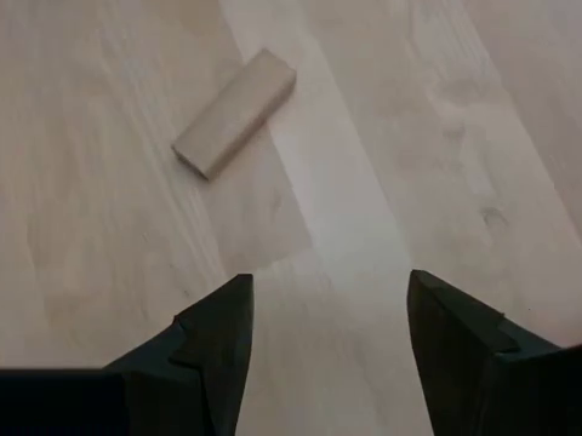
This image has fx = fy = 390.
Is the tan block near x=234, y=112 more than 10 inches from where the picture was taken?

Nope

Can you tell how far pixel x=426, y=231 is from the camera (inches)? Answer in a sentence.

The z-distance from the camera to pixel x=426, y=231 is 8.4 inches.

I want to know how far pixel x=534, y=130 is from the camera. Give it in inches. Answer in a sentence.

From the lens, pixel x=534, y=130 is about 9.1 inches away.

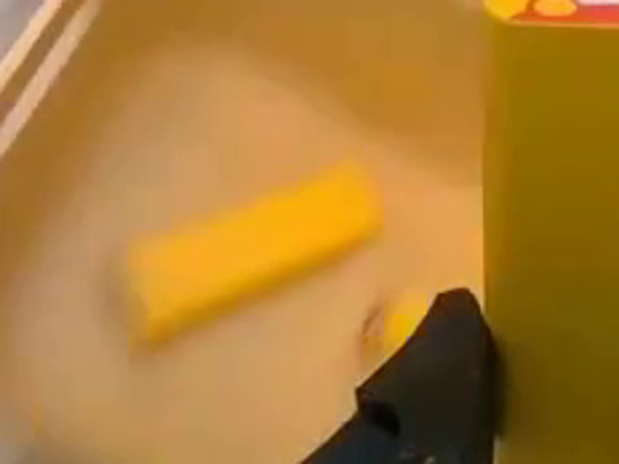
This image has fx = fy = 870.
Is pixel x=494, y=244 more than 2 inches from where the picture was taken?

Yep

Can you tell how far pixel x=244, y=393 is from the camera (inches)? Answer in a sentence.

The z-distance from the camera to pixel x=244, y=393 is 10.1 inches.

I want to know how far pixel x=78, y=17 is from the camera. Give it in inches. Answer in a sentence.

From the lens, pixel x=78, y=17 is about 7.3 inches away.

